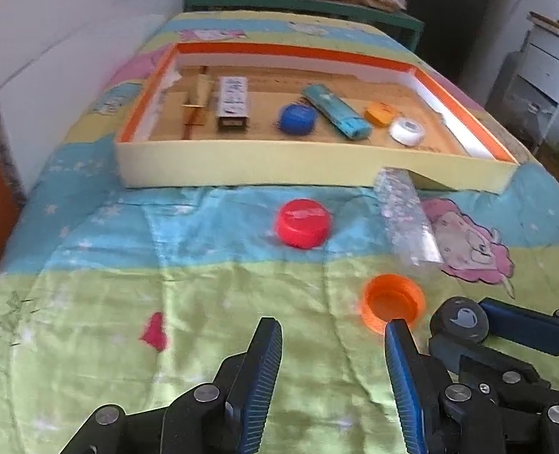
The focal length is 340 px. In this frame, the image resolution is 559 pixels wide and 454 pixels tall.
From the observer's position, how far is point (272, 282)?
16.9 cm

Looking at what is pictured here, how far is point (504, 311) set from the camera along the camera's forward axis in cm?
14.0

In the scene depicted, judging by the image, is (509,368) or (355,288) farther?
(355,288)

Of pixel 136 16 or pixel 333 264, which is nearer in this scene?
pixel 333 264

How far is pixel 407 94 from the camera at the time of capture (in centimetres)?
36.8

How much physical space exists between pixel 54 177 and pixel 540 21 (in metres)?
1.68

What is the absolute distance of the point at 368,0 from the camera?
99.1cm

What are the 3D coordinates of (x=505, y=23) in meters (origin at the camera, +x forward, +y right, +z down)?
(1.653, 1.463, -1.439)

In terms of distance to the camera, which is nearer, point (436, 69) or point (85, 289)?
point (85, 289)

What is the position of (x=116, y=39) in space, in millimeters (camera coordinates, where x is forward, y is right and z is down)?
(355, -218, -237)

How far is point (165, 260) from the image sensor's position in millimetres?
172

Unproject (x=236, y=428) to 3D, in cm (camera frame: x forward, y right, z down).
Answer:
(7.0, -1.2, 4.7)

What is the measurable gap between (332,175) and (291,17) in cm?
63.9

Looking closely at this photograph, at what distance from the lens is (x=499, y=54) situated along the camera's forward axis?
176.5 centimetres

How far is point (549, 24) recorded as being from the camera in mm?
903

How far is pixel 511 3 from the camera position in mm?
1551

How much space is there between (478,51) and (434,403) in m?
2.67

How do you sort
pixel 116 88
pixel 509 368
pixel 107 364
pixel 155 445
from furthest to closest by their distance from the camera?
1. pixel 116 88
2. pixel 107 364
3. pixel 509 368
4. pixel 155 445

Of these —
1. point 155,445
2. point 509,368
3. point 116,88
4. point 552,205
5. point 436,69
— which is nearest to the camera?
point 155,445

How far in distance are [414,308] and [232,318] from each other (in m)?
0.09

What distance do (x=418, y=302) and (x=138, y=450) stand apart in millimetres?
138

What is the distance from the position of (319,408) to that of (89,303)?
11.8cm

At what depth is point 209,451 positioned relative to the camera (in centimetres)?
6.3
